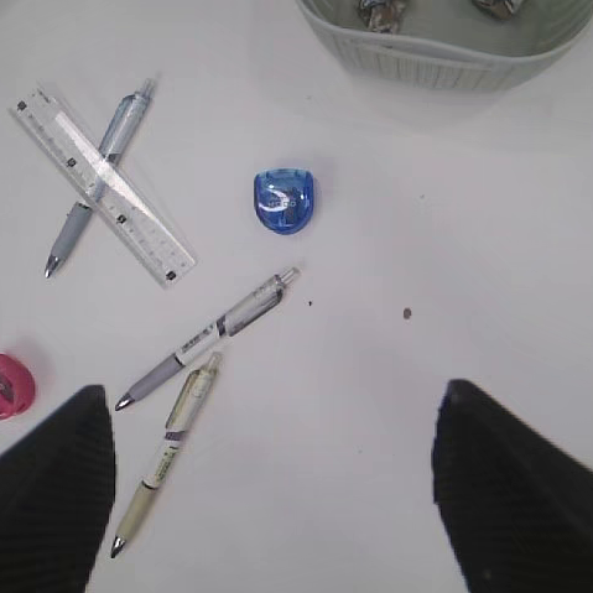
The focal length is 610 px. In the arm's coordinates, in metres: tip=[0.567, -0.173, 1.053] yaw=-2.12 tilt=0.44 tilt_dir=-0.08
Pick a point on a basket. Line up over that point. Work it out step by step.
Basket: pixel (448, 47)
Where the gripper would land: (350, 298)
Error right in the picture ≈ 0.050 m
Error up in the picture ≈ 0.122 m
Picture right, in the arm's axes = (cos(yaw), sin(yaw)) = (cos(-2.12), sin(-2.12)) = (-0.522, -0.853)
Picture up, in the arm's axes = (-sin(yaw), cos(yaw)) = (0.853, -0.522)
Move = error right × picture right + error up × picture up = 0.050 × (-0.522, -0.853) + 0.122 × (0.853, -0.522) = (0.078, -0.106) m
Target = tip + move = (0.567, -0.173) + (0.078, -0.106) = (0.645, -0.279) m
Length of the move = √(0.078² + (-0.106)²) = 0.132 m
Lined up to begin with (within 0.02 m)? 0.132 ≥ 0.02, so no
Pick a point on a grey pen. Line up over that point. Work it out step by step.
Grey pen: pixel (129, 115)
Where the gripper would land: (350, 298)
Error right in the picture ≈ -0.146 m
Error up in the picture ≈ 0.120 m
Picture right, in the arm's axes = (cos(yaw), sin(yaw)) = (cos(-2.12), sin(-2.12)) = (-0.522, -0.853)
Picture up, in the arm's axes = (-sin(yaw), cos(yaw)) = (0.853, -0.522)
Move = error right × picture right + error up × picture up = -0.146 × (-0.522, -0.853) + 0.120 × (0.853, -0.522) = (0.179, 0.062) m
Target = tip + move = (0.567, -0.173) + (0.179, 0.062) = (0.746, -0.111) m
Length of the move = √(0.179² + 0.062²) = 0.189 m
Lined up to begin with (within 0.02 m)? 0.189 ≥ 0.02, so no
